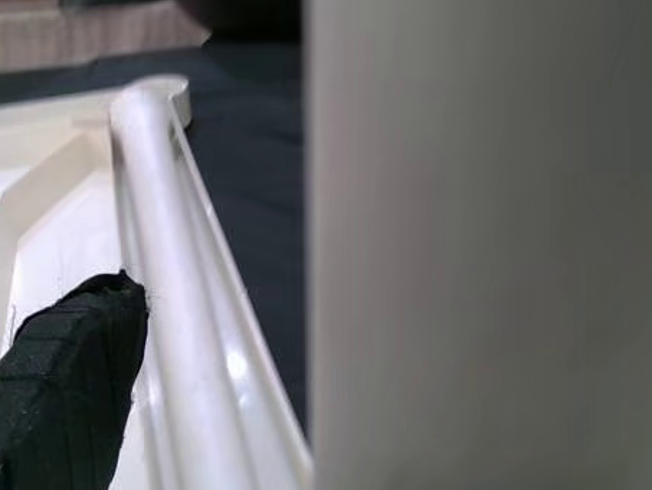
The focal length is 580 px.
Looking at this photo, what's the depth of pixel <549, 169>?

5.0 cm.

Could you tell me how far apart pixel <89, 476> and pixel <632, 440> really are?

6.3 cm.

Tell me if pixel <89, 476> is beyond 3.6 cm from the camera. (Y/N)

Y.

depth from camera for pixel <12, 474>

5.8 cm.

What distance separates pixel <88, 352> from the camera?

7.6 cm.

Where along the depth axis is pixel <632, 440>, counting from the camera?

6.0 cm.

